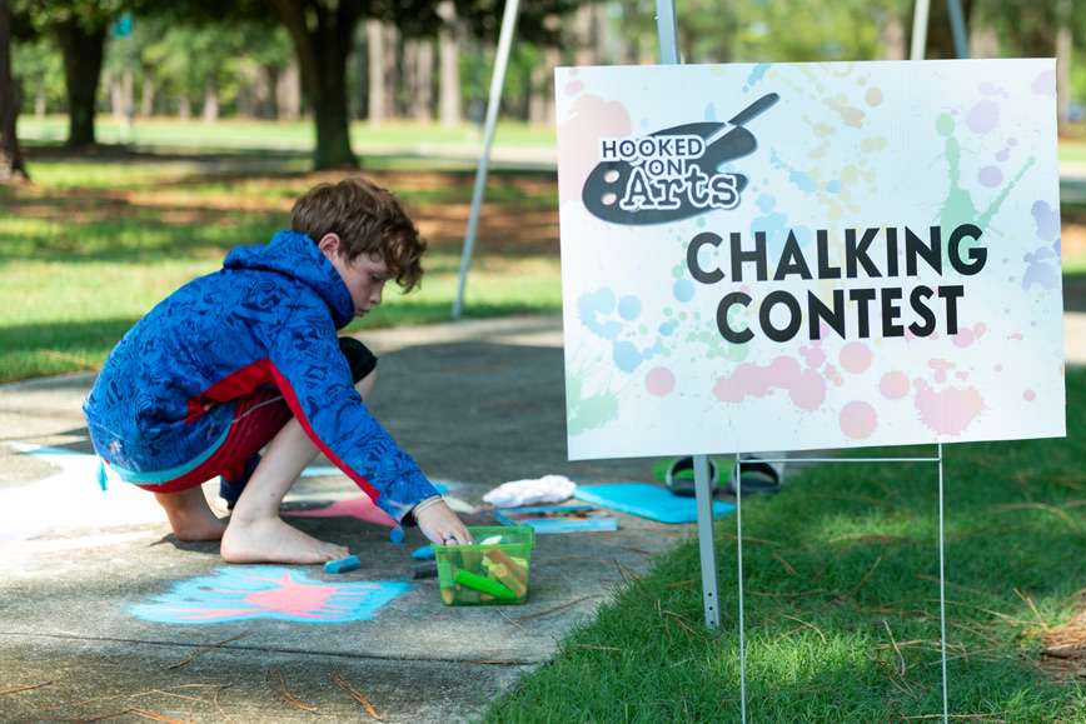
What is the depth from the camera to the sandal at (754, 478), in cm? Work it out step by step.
Edge pixels: (727, 482), (782, 482)
Physical span parallel to the image plane ~ 19.7 cm
Span in the image = 782 - 727 = 55 px
Focal length ~ 1250 px
Distance = focal length * physical span / span in the image = 1250 * 19.7 / 55 = 447.7 cm
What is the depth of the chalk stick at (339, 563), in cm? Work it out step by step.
Edge pixels: (324, 570), (359, 560)
Physical span parallel to the image plane ~ 10.1 cm
Span in the image = sqrt((359 - 324)**2 + (570 - 560)**2) = 36 px
Distance = focal length * physical span / span in the image = 1250 * 10.1 / 36 = 350.7 cm
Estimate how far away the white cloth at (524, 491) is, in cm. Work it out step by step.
Edge pixels: (483, 498), (576, 486)
Physical span parallel to the image plane ~ 31.8 cm
Span in the image = sqrt((576 - 483)**2 + (498 - 486)**2) = 94 px
Distance = focal length * physical span / span in the image = 1250 * 31.8 / 94 = 422.9 cm
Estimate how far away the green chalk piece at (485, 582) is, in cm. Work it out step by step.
Edge pixels: (455, 574), (516, 596)
Physical span parallel to the image plane ~ 16.6 cm
Span in the image = sqrt((516 - 455)**2 + (596 - 574)**2) = 65 px
Distance = focal length * physical span / span in the image = 1250 * 16.6 / 65 = 319.2 cm
